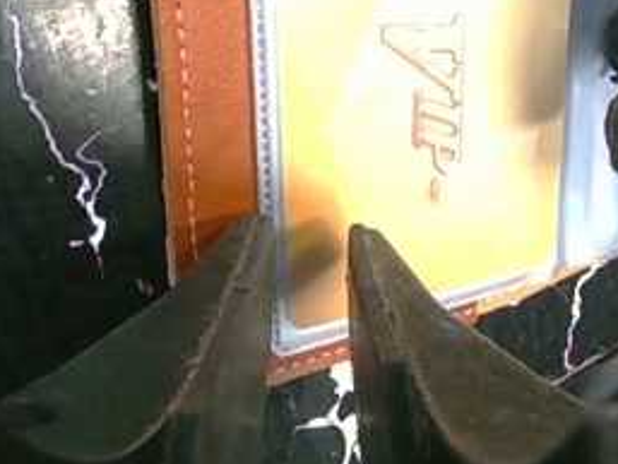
- Quick one: pixel (176, 311) nearer the lens than the gold card at (419, 54)? Return a boolean.
= True
- In this picture, how far from the camera is pixel (90, 6), in cm? Just the number.
= 12.9
- between pixel (20, 22) and pixel (419, 431) which is further from camera
= pixel (20, 22)
- Depth of pixel (121, 104) from the viewer, in cm? Just the number.
= 13.6
- Is it more than 6 centimeters from the camera to pixel (44, 174)? Return a boolean.
= True
- Distance from camera to pixel (195, 376): does it exceed 6 centimeters? Return a boolean.
= True
